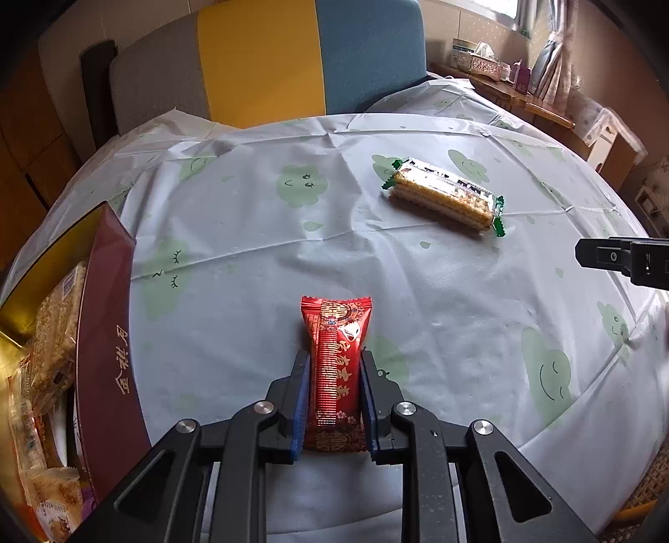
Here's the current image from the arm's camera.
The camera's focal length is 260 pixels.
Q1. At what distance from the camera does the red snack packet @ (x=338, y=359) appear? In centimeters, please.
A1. 11.1 centimeters

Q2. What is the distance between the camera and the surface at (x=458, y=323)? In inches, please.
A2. 5.4 inches

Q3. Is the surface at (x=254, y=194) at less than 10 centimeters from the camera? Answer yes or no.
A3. no

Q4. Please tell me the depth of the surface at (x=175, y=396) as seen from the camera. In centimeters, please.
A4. 11.2 centimeters

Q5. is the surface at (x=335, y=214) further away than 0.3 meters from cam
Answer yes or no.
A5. no

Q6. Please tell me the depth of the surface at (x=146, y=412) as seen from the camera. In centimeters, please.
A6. 10.4 centimeters

